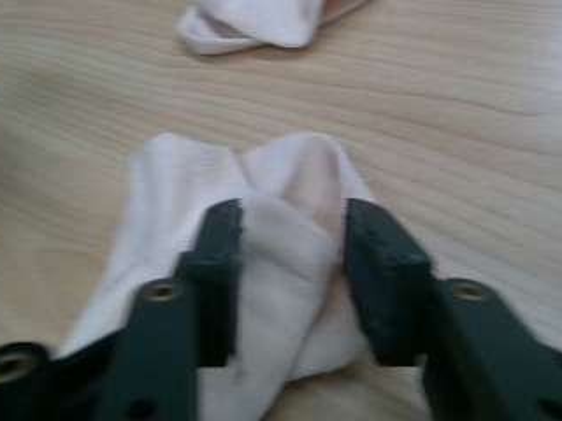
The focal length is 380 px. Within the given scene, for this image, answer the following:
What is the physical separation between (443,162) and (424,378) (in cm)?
8.2

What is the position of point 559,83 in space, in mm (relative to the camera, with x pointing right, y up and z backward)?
(98, 45, -138)

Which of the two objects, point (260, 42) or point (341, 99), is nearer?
point (341, 99)

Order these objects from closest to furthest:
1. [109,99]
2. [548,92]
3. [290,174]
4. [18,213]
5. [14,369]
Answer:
[14,369] < [290,174] < [548,92] < [18,213] < [109,99]

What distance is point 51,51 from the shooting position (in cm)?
22.8

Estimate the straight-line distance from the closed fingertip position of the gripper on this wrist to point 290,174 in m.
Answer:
0.017

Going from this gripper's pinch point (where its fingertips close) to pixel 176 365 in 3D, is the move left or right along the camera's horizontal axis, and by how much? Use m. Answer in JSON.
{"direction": "left", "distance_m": 0.017}

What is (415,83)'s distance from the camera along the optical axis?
0.501 feet

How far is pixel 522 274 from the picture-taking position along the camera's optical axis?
0.360 ft

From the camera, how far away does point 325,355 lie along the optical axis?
9.0 centimetres

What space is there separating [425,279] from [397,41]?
0.430 feet

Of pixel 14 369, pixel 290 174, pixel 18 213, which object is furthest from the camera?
pixel 18 213

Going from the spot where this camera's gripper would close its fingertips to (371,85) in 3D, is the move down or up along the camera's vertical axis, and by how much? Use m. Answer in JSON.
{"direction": "up", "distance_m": 0.058}

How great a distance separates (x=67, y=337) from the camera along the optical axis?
0.362 ft

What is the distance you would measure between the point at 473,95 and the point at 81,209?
16.2cm

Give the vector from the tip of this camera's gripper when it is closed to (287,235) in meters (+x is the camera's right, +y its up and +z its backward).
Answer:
(-0.002, 0.000, 0.016)

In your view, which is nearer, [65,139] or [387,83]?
[387,83]

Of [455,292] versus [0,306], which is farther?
[0,306]

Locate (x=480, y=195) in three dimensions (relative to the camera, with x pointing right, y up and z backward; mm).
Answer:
(63, 5, -124)

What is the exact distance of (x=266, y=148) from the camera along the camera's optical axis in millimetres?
132

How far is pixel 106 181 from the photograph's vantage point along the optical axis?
0.534 ft

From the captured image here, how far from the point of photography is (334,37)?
0.177 m

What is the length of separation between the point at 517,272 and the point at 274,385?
0.247 ft

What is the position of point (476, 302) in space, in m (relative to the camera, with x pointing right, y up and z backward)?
(0.033, -0.016, -0.066)

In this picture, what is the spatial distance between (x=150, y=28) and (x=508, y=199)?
0.201m

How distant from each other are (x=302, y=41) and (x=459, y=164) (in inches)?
3.44

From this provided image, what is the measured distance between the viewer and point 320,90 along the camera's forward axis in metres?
0.162
